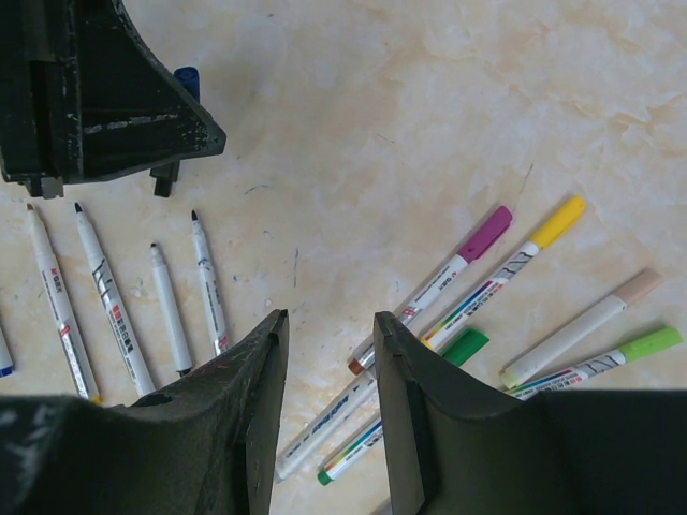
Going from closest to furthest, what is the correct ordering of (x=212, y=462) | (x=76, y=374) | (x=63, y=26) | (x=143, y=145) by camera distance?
(x=212, y=462) → (x=63, y=26) → (x=143, y=145) → (x=76, y=374)

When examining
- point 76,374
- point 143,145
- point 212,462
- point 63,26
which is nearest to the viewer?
point 212,462

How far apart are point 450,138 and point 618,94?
4.61 inches

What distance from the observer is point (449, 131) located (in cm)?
27.0

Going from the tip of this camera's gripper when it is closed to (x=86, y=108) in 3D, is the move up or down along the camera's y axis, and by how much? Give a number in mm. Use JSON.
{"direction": "up", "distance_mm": 80}

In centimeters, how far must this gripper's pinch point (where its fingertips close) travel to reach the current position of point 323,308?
12.3

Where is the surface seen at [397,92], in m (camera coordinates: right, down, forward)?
(0.035, -0.107, 0.267)

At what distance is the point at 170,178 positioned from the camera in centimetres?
25.4

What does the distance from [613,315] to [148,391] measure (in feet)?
0.985

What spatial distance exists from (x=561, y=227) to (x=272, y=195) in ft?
0.609

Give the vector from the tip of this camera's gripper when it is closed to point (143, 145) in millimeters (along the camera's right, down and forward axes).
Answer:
(-88, -73, 42)

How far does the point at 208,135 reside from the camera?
0.215m

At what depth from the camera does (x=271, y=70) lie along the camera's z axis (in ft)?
0.863

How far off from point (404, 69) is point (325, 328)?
0.174 metres

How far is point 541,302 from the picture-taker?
27.8cm

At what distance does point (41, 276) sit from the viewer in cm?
26.2

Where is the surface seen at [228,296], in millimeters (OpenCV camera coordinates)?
(-73, 23, 268)

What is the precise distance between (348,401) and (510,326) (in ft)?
0.385

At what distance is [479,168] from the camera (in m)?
0.272

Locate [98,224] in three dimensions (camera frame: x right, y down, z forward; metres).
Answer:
(-0.154, -0.023, 0.262)

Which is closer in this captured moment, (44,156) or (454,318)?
(44,156)

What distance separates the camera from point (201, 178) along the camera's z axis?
0.866 ft

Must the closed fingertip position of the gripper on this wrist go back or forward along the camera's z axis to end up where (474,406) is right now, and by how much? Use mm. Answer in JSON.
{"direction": "back", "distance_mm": 80}

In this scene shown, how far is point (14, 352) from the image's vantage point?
0.864 ft

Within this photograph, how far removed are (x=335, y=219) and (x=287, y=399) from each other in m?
0.121

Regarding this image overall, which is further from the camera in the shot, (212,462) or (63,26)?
(63,26)

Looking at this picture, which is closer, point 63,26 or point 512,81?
point 63,26
